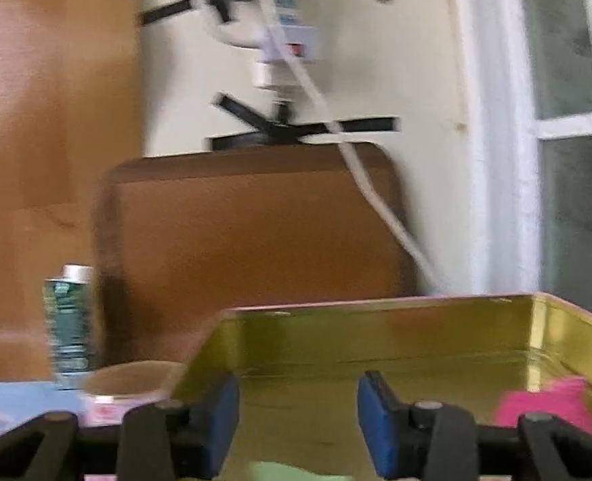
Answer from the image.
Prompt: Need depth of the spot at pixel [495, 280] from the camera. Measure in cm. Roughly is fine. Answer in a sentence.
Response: Along the camera's viewing axis, the spot at pixel [495, 280] is 62 centimetres out.

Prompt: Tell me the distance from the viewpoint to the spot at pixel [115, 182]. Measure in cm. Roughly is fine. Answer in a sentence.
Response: The spot at pixel [115, 182] has a depth from the camera of 54 centimetres.

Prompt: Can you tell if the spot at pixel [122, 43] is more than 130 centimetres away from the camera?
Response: No

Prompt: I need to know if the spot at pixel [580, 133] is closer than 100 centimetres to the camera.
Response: Yes

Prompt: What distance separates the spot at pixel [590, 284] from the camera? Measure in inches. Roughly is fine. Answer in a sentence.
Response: From the lens, the spot at pixel [590, 284] is about 19 inches away.

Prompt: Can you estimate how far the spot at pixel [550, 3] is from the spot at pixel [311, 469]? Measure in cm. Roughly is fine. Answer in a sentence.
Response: The direct distance between the spot at pixel [311, 469] and the spot at pixel [550, 3] works out to 56 centimetres.

